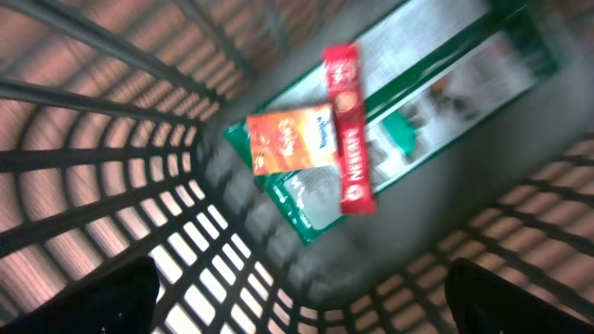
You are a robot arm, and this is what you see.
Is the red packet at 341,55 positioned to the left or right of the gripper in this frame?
Right for the red packet at 341,55.
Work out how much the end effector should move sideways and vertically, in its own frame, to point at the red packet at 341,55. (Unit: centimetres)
You'd move 3.9 cm to the right and 4.2 cm up.
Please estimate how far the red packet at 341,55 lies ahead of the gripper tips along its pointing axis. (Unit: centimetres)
The red packet at 341,55 is 22.8 cm ahead.
